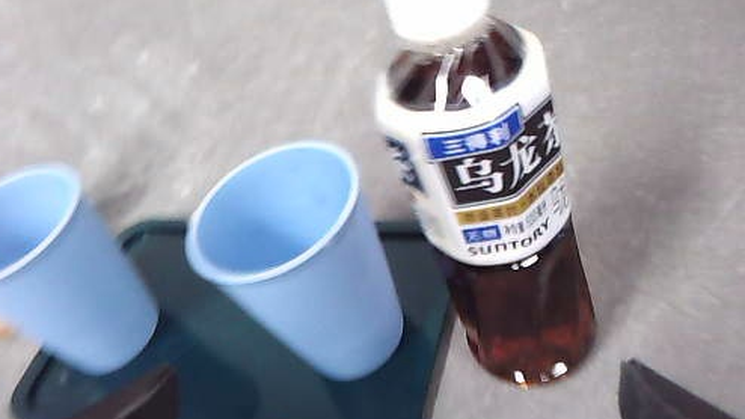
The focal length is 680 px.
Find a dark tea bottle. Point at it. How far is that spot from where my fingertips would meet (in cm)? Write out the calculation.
Where the fingertips would meet: pixel (403, 385), depth ≈ 12.3 cm
Dark tea bottle: pixel (492, 163), depth ≈ 22.8 cm
Forward = object depth - fingertip depth = 22.8 - 12.3 = 10.5 cm
Right of the fingertips ≈ 3.1 cm
Down from the fingertips ≈ -5.0 cm
Straight-line distance = √(forward² + right² + down²) = √(10.5² + 3.1² + (-5.0)²) = 12.0 cm
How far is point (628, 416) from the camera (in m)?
0.118
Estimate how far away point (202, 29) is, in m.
0.675
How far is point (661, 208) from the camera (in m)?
0.370
